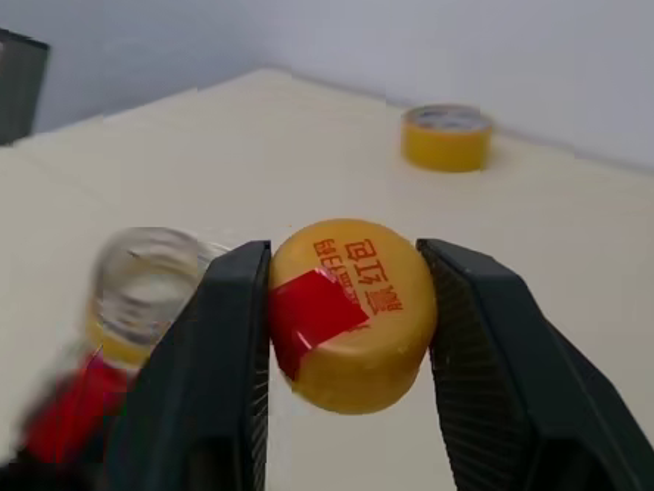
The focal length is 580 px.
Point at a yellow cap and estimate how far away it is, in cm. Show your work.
Position in the image: (351, 311)
Edges: (352, 220), (352, 413)
Apparent size = 413 − 220 = 193 px
Actual size ≈ 3.0 cm
Distance from the camera = focal length × actual size ÷ apparent size = 580 × 3.0 ÷ 193 = 9.0 cm
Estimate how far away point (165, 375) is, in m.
0.067
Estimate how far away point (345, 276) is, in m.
0.088
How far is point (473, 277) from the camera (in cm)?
8.0
